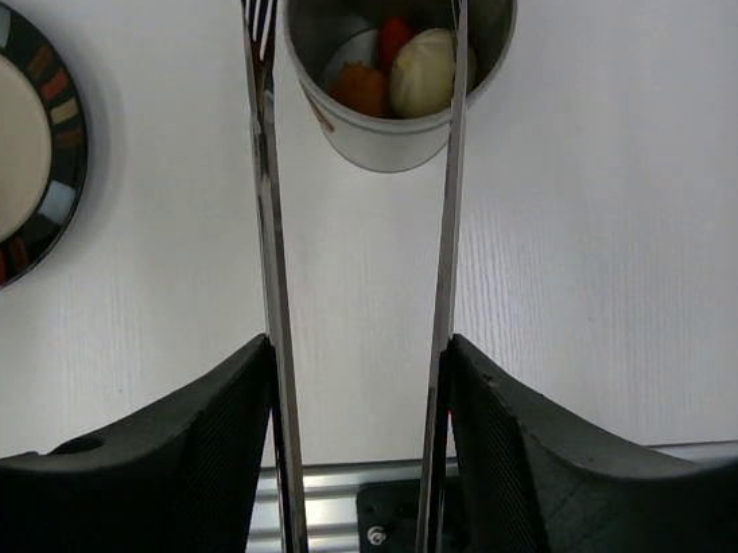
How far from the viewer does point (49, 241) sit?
36.7cm

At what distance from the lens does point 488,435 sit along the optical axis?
0.094 m

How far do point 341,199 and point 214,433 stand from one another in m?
0.317

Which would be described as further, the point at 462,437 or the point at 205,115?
the point at 205,115

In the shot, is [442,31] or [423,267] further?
[423,267]

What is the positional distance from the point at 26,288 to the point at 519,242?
372 millimetres

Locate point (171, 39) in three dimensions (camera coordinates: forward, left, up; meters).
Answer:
(0.384, 0.145, 0.175)

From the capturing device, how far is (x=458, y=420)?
12.3 centimetres

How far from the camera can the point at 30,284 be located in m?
0.395

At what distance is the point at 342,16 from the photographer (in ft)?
1.082

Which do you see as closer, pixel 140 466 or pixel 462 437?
pixel 140 466

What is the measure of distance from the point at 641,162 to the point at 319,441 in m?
0.322

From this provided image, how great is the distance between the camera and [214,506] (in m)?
0.086

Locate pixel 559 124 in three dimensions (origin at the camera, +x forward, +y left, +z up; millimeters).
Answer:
(389, -142, 113)

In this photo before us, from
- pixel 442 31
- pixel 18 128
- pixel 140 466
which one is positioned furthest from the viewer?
pixel 18 128

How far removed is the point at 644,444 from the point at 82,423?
1.415 ft

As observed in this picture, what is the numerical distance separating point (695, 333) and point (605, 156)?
0.497ft

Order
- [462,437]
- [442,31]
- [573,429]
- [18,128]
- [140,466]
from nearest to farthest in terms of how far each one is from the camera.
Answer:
[140,466] < [573,429] < [462,437] < [442,31] < [18,128]

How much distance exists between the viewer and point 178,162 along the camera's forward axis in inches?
15.33

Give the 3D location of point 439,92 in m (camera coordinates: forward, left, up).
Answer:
(0.306, -0.041, 0.108)

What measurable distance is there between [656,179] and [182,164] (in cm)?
35.4

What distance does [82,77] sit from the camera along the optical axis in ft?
1.263

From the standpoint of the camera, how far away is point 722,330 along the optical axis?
399 mm
